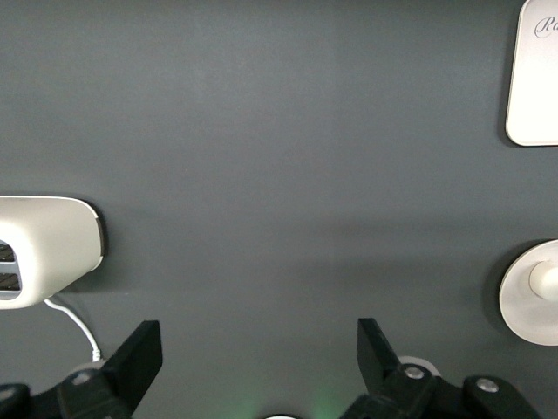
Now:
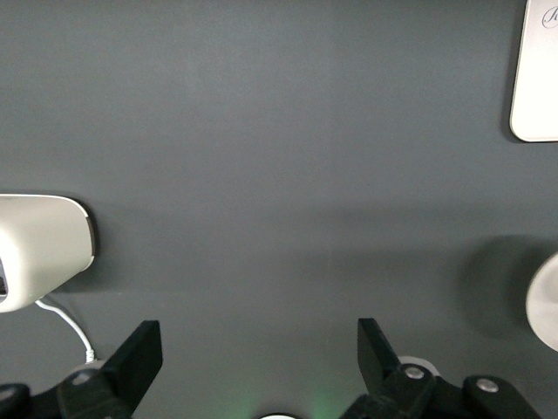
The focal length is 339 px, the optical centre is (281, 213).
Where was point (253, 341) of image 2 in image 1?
[256, 341]
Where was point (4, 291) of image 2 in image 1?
[18, 288]
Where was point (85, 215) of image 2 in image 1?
[95, 216]
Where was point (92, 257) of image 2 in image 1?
[101, 258]
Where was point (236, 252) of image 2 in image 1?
[241, 253]
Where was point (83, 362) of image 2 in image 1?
[87, 362]
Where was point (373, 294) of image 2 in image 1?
[375, 295]
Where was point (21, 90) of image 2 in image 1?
[36, 96]
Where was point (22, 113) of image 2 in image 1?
[36, 117]
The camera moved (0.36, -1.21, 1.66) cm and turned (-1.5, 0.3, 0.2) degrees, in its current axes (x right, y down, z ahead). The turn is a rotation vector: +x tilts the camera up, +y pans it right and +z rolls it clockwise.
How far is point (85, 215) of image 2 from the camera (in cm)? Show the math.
Same point in image 1: (95, 216)
Lens distortion: small
Without the rotation = (95, 216) rotated by (1.5, -0.3, -0.2) degrees = (93, 208)
Parallax in x = 93 - 85 = 8 px, too small to triangulate
Depth ~ 55.8 cm
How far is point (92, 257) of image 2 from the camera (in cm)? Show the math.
Same point in image 1: (101, 258)
Lens distortion: small
Without the rotation = (101, 258) rotated by (1.5, -0.3, -0.2) degrees = (99, 250)
Parallax in x = 99 - 92 = 7 px, too small to triangulate
Depth ~ 57.9 cm
